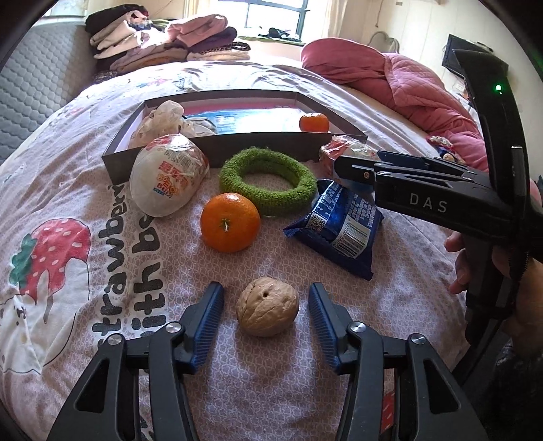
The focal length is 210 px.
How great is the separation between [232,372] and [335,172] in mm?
172

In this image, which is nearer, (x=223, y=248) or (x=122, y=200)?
(x=223, y=248)

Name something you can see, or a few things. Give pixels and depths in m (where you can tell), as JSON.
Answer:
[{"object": "blue snack packet", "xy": [339, 224], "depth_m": 0.135}, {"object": "walnut", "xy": [266, 306], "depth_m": 0.095}, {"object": "patterned bedspread", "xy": [84, 271]}, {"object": "green fuzzy ring", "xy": [268, 179]}]

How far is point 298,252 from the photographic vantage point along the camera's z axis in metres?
0.14

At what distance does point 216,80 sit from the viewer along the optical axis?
0.46m

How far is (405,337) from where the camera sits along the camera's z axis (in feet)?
0.35

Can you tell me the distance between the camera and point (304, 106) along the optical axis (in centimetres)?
34.4

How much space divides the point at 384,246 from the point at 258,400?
0.483ft

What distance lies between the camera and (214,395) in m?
0.08

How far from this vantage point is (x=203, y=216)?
0.13m

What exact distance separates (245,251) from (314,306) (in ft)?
0.19

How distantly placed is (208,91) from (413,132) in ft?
1.84

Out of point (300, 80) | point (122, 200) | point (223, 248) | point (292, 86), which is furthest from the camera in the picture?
point (300, 80)

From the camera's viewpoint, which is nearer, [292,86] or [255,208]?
[255,208]

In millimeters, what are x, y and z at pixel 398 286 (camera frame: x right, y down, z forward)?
(100, 41, 135)

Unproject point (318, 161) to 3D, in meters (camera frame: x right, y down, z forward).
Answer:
(0.058, -0.083, 0.230)

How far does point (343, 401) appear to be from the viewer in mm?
82

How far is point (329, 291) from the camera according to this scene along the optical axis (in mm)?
128
